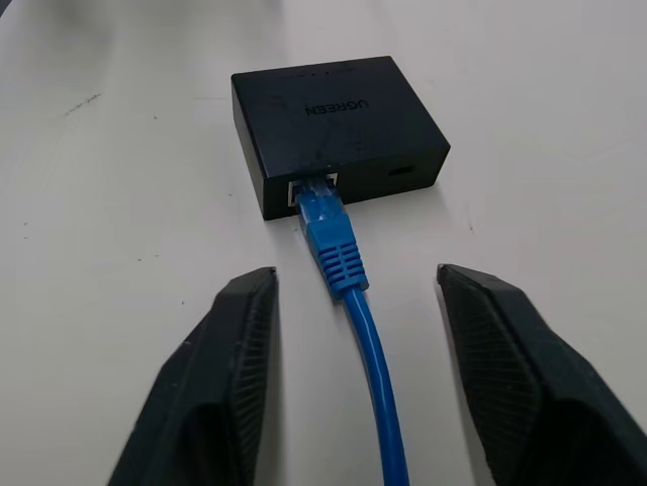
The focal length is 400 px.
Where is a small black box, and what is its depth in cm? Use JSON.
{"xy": [349, 122], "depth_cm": 12.0}
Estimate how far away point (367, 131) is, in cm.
11.9
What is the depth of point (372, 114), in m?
0.123
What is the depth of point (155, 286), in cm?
10.8
